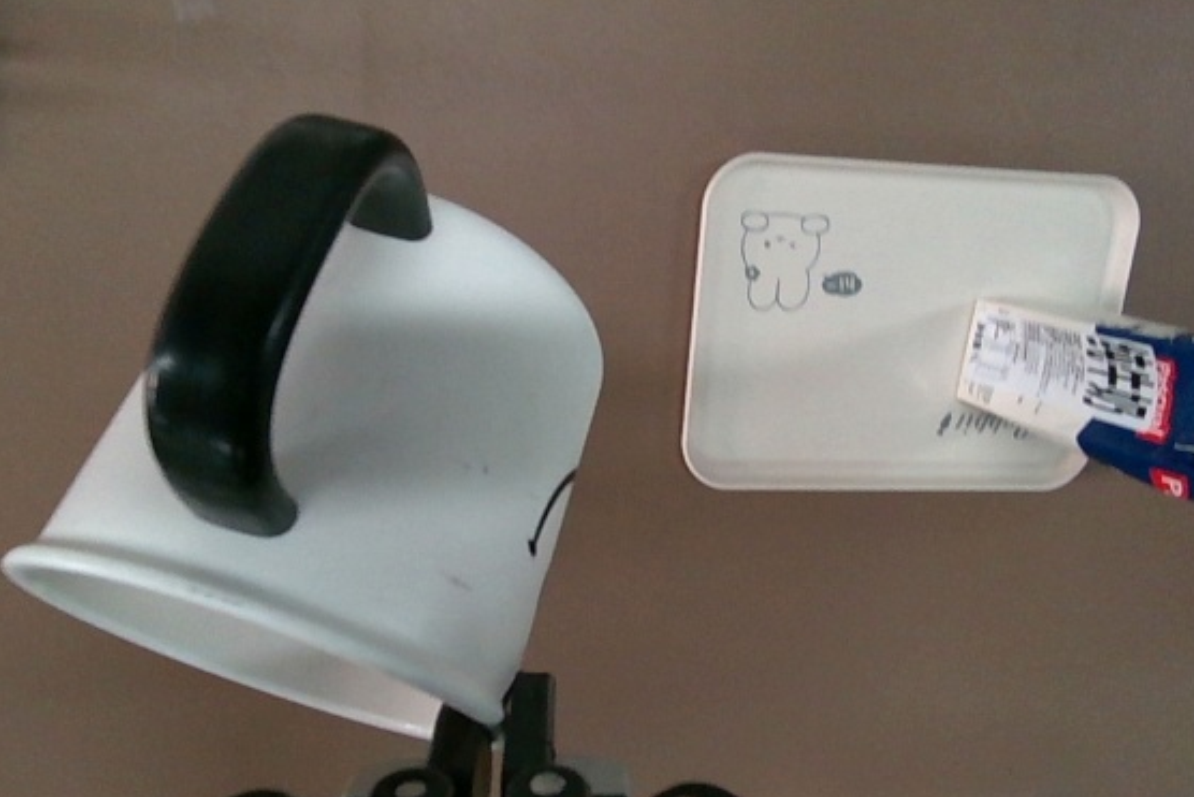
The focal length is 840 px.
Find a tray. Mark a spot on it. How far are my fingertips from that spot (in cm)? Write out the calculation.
Where the fingertips would meet: at (502, 721), depth ≈ 16.4 cm
Tray: at (840, 269), depth ≈ 54.6 cm
Ahead = object depth - fingertip depth = 54.6 - 16.4 = 38.2 cm
Right of the fingertips ≈ 19.9 cm
Down from the fingertips ≈ -15.2 cm
Distance = √(ahead² + right² + down²) = √(38.2² + 19.9² + (-15.2)²) = 45.7 cm
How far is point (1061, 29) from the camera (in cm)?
52.7
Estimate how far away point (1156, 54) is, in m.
0.538
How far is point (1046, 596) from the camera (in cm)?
63.0
